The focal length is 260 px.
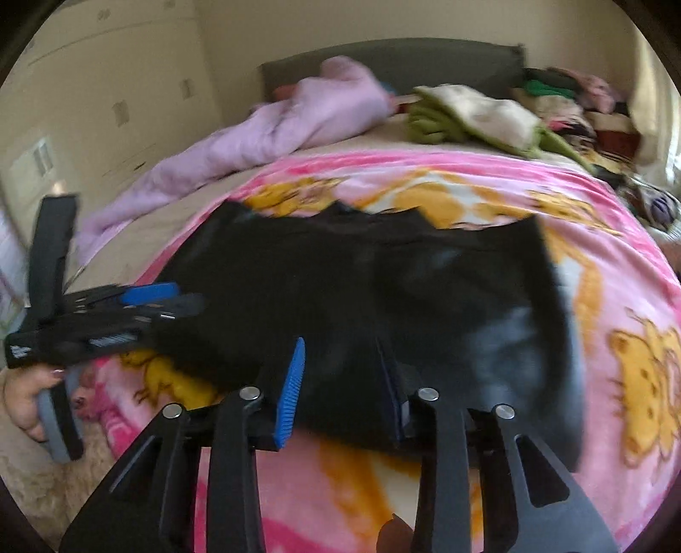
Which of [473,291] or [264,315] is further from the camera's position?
[264,315]

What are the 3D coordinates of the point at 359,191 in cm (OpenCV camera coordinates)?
(3.9, -16.6, 47.6)

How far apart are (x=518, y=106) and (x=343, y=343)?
108.0cm

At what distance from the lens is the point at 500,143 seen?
0.632m

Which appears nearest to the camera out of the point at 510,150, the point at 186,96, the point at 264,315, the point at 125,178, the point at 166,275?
the point at 264,315

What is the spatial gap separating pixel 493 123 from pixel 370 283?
2.661 ft

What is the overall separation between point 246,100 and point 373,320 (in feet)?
9.211

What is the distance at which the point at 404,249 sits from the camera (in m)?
0.251

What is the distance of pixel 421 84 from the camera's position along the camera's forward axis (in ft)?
4.600

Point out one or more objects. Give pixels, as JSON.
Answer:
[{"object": "grey headboard", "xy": [426, 60]}]

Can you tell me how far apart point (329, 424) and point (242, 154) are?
0.876m

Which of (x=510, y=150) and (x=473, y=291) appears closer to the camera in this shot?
(x=473, y=291)

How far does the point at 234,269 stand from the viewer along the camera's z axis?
289mm

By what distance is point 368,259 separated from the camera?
0.258 metres

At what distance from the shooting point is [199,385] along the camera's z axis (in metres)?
0.208

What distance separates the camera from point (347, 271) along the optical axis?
25.4cm

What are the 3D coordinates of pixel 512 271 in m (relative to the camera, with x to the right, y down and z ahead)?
(0.156, -0.007, 0.198)

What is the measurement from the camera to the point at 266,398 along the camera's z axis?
0.243ft
